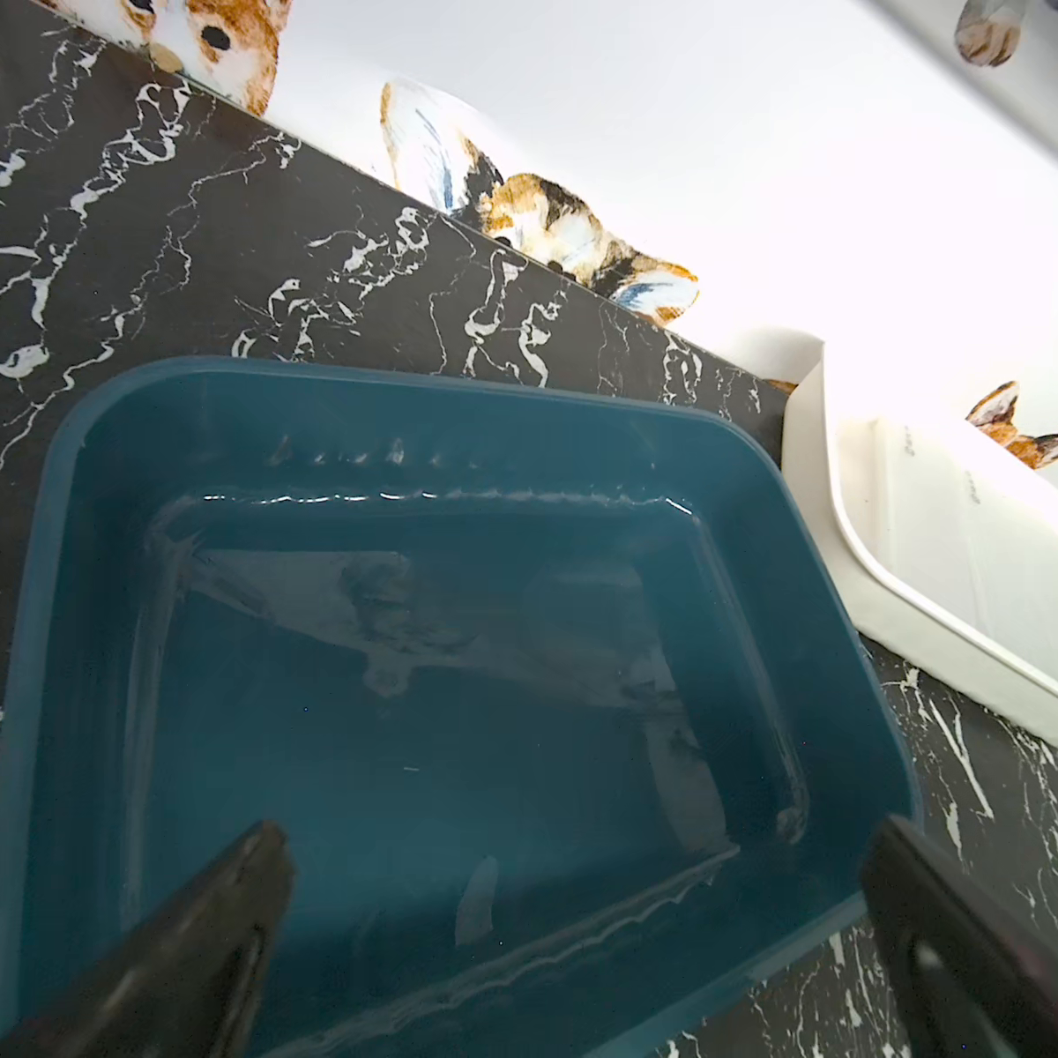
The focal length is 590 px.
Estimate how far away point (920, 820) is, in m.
0.281
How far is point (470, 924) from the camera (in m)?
0.244
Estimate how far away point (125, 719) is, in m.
0.222
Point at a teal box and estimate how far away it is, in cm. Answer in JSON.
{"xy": [55, 641], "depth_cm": 17.2}
